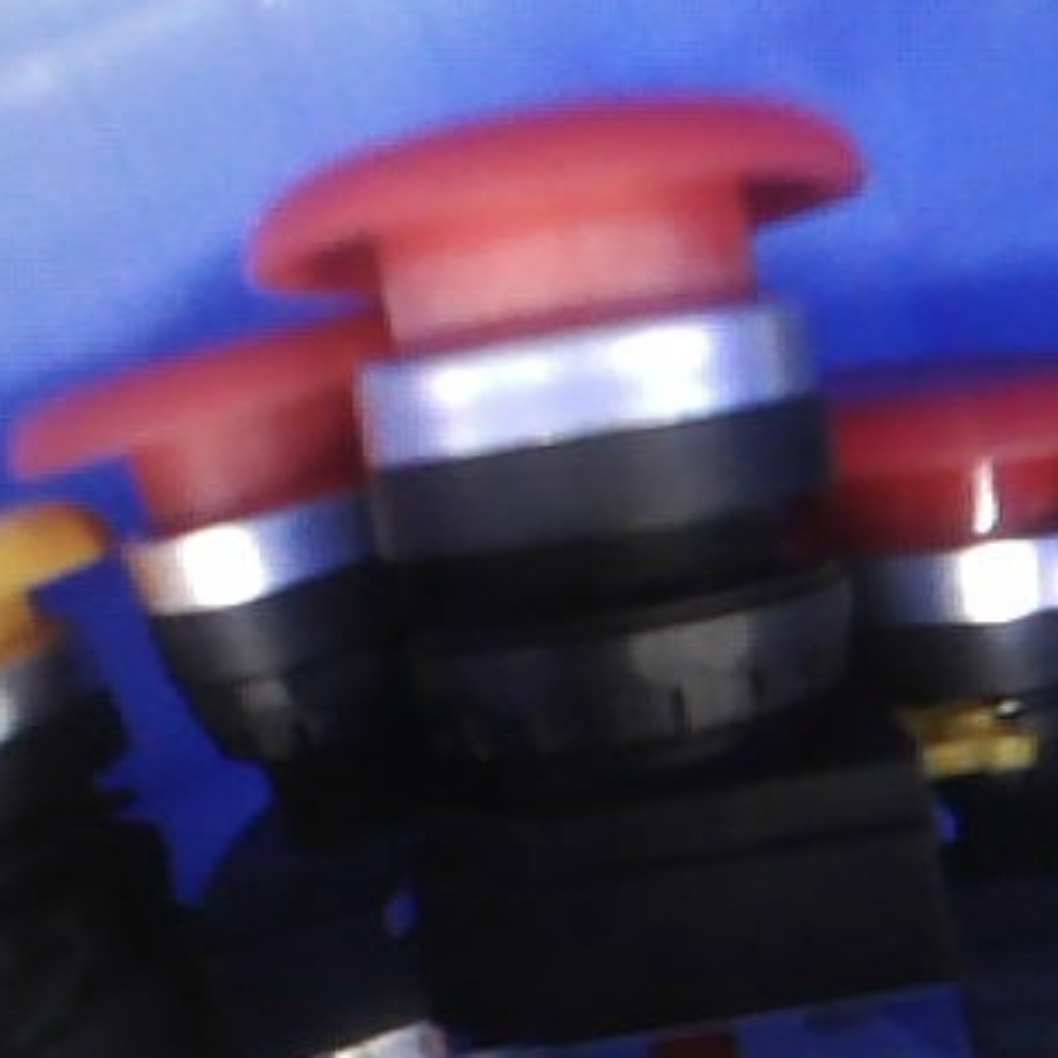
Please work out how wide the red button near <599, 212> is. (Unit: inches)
0.4 in
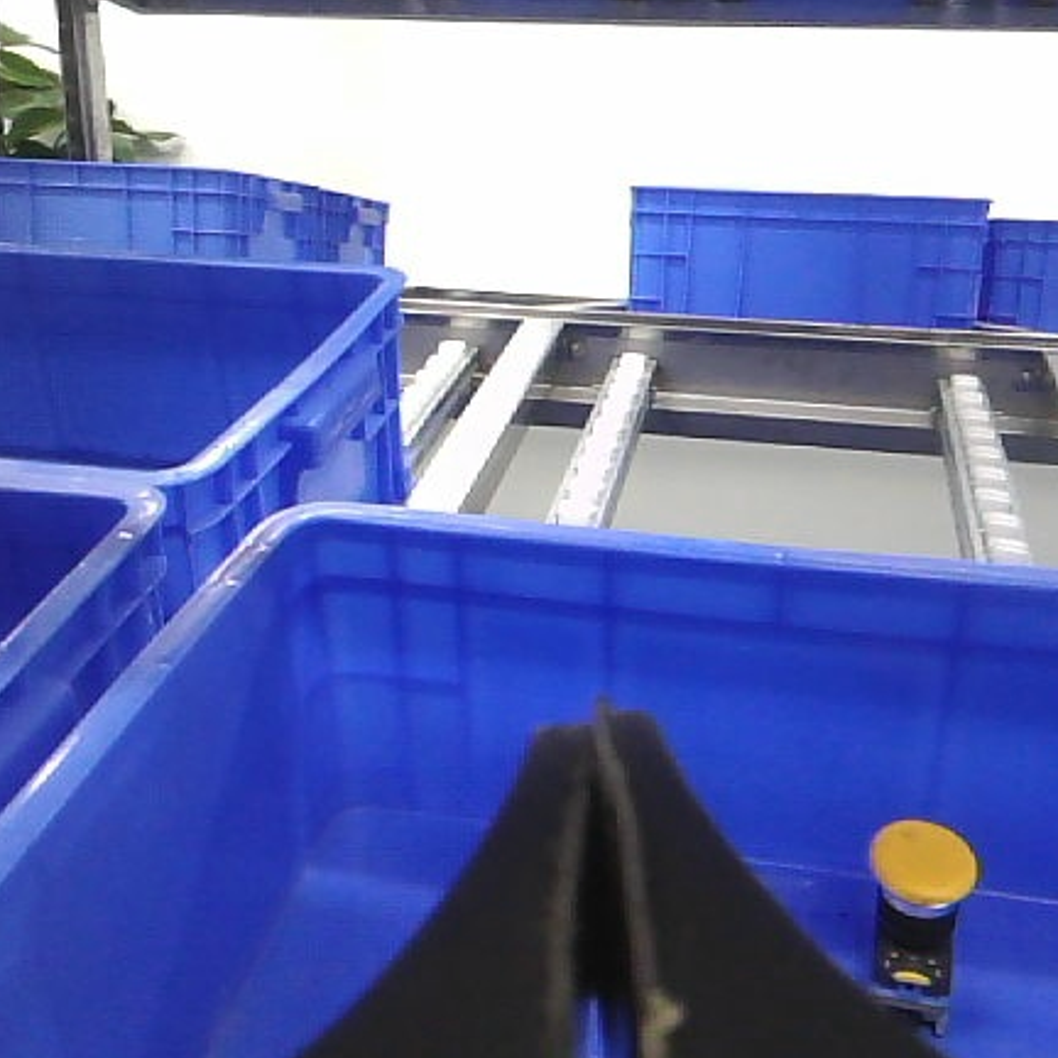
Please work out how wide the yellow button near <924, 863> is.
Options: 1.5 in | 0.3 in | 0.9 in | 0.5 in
1.5 in
